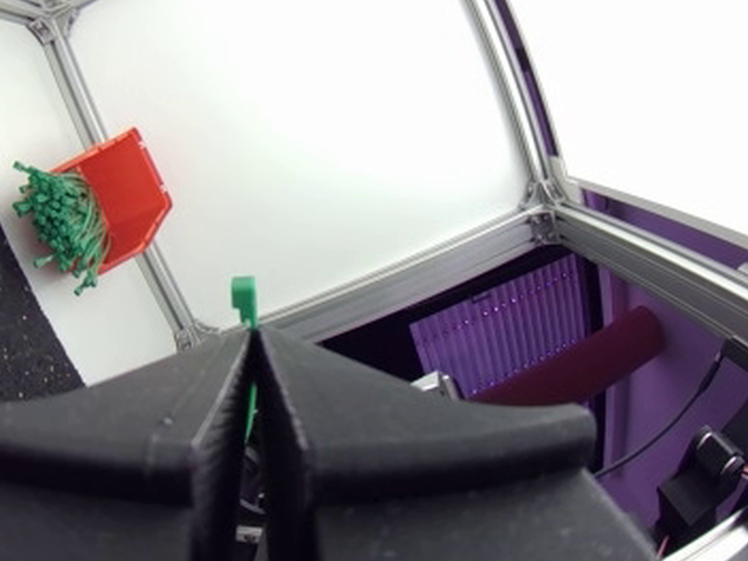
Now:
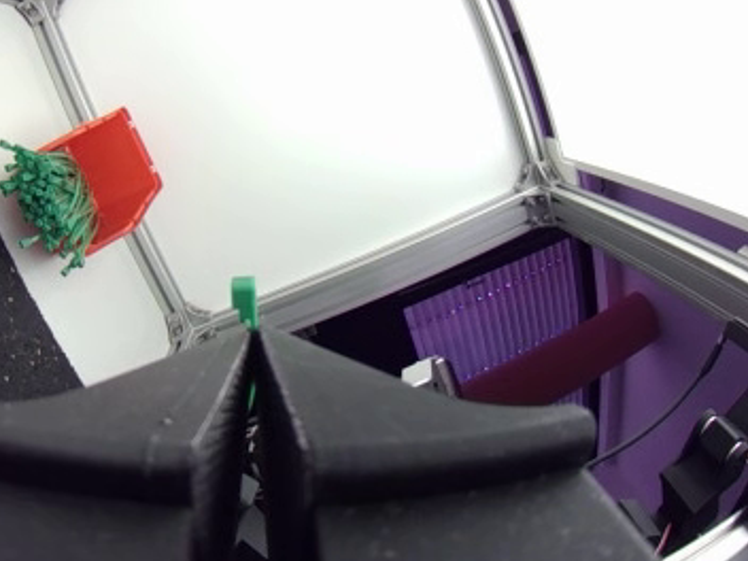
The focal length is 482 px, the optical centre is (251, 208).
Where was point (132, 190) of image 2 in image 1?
[143, 209]
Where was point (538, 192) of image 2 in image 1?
[543, 210]
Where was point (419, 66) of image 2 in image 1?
[426, 86]
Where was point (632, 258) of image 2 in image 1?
[634, 275]
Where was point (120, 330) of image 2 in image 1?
[130, 347]
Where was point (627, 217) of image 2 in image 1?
[630, 236]
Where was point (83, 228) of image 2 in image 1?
[96, 248]
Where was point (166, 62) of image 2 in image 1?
[176, 82]
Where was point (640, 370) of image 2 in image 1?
[645, 383]
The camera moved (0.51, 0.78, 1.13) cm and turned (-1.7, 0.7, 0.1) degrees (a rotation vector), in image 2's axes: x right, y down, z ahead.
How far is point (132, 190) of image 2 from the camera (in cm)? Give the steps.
In image 1: (143, 209)
Lens distortion: small
Corrected for the turn = (143, 209) rotated by (1.7, -0.7, -0.1) degrees = (137, 195)
Disparity in x = 137 − 132 = 5 px, too small to triangulate
Estimated depth ≈ 73.6 cm
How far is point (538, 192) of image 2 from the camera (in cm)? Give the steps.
In image 1: (543, 210)
Lens distortion: too large to triangulate
Estimated depth ≈ 78.4 cm
